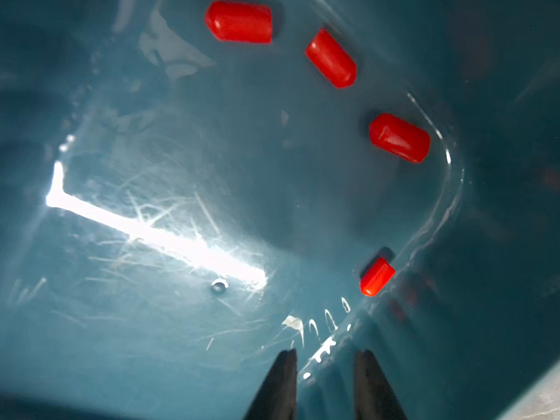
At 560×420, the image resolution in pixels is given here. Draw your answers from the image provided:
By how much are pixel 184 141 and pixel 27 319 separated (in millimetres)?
90

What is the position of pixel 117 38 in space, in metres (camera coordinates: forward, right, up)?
(0.089, -0.046, 0.046)

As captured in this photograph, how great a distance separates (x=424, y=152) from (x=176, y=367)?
0.470 feet

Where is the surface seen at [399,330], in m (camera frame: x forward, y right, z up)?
(0.117, 0.054, -0.050)

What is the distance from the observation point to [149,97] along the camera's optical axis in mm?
95

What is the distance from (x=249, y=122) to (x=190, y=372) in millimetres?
114

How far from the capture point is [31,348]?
12.7 cm

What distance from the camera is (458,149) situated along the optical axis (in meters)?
0.105

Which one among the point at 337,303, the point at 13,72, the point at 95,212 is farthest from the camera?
the point at 337,303

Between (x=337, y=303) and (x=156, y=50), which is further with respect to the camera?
(x=337, y=303)

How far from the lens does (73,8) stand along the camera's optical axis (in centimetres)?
8.2

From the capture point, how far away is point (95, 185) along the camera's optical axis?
10.4cm

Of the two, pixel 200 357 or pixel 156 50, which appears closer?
pixel 156 50

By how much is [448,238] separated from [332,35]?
89 mm

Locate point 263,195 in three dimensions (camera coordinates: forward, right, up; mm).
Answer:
(110, -5, 5)

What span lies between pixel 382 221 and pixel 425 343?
0.050 m

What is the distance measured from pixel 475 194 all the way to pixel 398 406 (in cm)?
8.4

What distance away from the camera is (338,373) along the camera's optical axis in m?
0.139

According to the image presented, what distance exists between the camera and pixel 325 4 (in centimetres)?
8.7

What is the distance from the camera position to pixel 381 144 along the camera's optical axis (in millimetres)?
99

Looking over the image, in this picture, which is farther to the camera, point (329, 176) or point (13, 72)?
point (329, 176)

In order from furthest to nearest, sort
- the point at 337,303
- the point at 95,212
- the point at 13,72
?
the point at 337,303 > the point at 95,212 > the point at 13,72

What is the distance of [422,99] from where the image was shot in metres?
0.099
